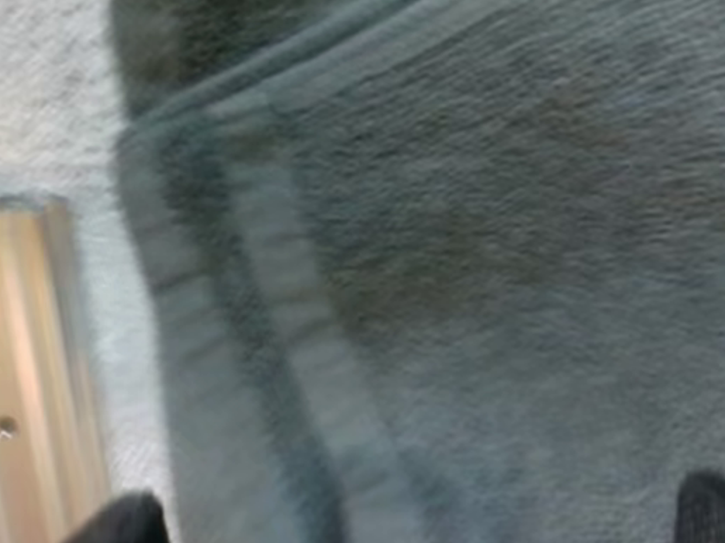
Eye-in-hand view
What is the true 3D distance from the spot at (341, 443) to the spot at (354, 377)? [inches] 0.7
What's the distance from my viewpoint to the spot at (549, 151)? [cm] 17.6
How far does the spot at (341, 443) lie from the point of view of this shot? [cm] 21.5
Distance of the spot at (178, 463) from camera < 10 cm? no
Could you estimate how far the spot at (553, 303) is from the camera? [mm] 188
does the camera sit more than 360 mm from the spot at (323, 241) no
